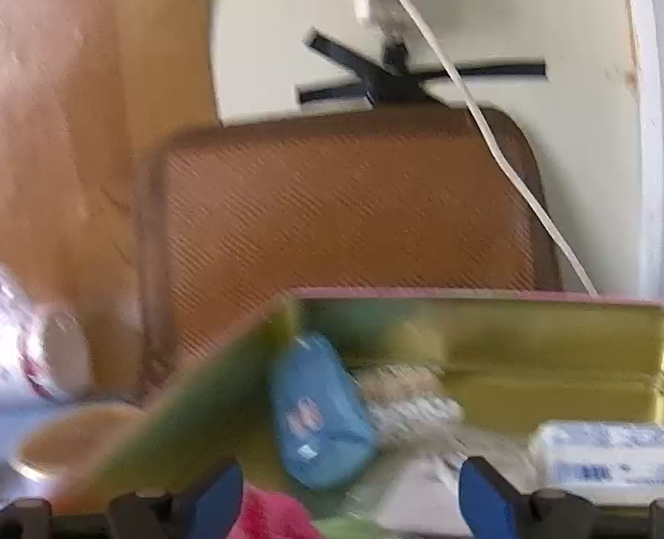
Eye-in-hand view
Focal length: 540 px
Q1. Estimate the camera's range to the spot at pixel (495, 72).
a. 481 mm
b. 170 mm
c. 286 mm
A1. a

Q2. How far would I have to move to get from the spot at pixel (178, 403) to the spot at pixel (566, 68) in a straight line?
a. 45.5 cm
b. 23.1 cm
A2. a

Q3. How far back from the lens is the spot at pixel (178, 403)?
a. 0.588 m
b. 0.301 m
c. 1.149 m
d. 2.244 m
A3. b

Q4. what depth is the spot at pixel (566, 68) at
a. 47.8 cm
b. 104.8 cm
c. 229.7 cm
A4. a

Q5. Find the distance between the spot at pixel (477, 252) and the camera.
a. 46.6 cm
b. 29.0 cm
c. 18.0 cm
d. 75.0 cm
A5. a

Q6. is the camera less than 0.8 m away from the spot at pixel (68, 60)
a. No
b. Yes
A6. b

